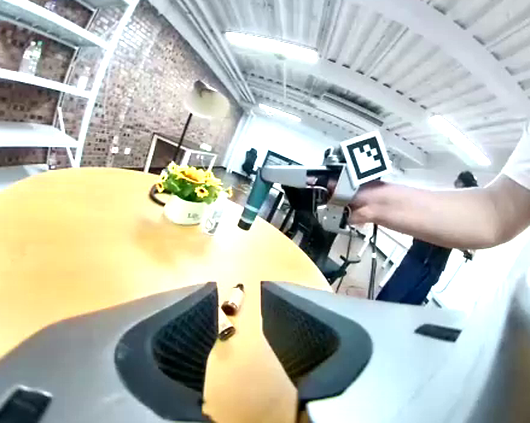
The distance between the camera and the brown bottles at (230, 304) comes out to 0.32 m.
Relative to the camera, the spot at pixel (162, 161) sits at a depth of 3.15 m.
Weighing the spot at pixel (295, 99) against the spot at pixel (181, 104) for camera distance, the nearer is the spot at pixel (181, 104).
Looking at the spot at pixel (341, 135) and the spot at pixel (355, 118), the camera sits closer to the spot at pixel (355, 118).
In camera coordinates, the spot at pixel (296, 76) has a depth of 3.41 m.
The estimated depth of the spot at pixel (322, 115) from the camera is 4.66 m.
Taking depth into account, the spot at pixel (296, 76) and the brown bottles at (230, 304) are 4.48 m apart.
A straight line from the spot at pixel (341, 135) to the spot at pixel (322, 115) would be 0.80 m long.
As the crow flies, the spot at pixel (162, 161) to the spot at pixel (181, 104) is 1.22 m.
